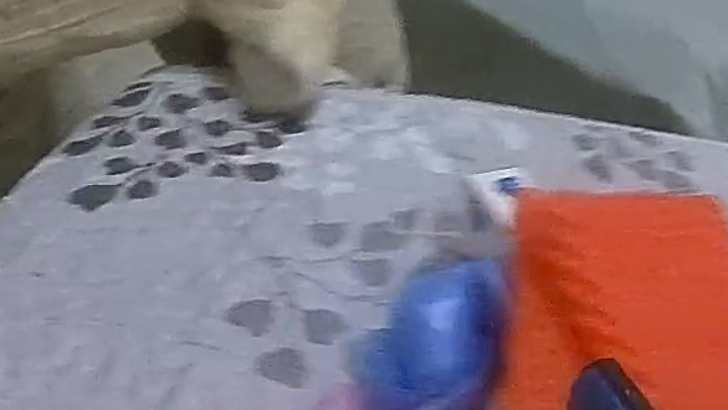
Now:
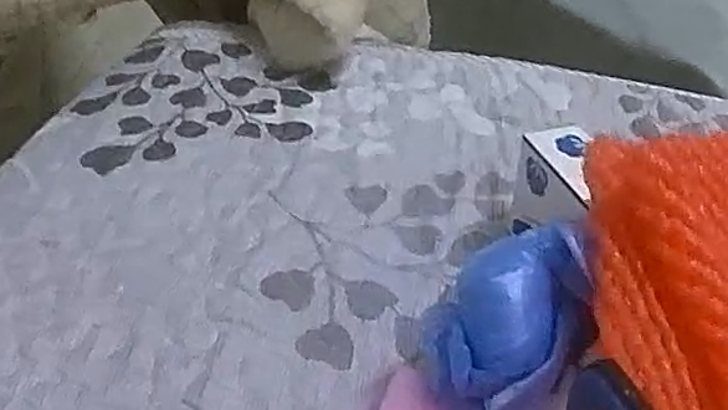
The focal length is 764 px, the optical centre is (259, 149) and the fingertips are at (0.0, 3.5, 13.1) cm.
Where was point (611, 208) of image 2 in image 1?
[522, 250]
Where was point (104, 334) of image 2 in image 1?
[85, 355]
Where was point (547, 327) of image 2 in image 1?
[469, 351]
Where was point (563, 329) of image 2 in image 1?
[485, 353]
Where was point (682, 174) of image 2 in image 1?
[583, 222]
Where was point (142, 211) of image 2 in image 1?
[123, 245]
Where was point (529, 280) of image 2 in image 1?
[454, 310]
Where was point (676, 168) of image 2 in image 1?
[578, 217]
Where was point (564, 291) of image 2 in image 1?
[484, 320]
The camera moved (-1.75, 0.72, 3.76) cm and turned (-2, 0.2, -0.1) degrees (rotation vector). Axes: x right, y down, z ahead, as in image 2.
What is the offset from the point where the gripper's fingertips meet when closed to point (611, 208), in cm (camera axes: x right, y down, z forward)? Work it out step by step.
In image 1: (522, 250)
Lens distortion: too large to triangulate
Depth: about 22.3 cm
Right of the camera: about 11.2 cm
Down from the camera: about 1.9 cm
Offset = (right, down, depth) - fingertips = (11.2, 1.9, 22.3) - (0.0, 3.5, 13.1) = (11.2, -1.6, 9.2) cm
Is that point where the fingertips would close? no
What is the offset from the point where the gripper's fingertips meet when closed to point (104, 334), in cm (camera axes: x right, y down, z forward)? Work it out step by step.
In image 1: (85, 355)
Lens distortion: too large to triangulate
Depth: about 29.9 cm
Right of the camera: about -6.3 cm
Down from the camera: about 7.5 cm
Offset = (right, down, depth) - fingertips = (-6.3, 7.5, 29.9) - (0.0, 3.5, 13.1) = (-6.3, 4.0, 16.8) cm
Is that point where the fingertips would close? no
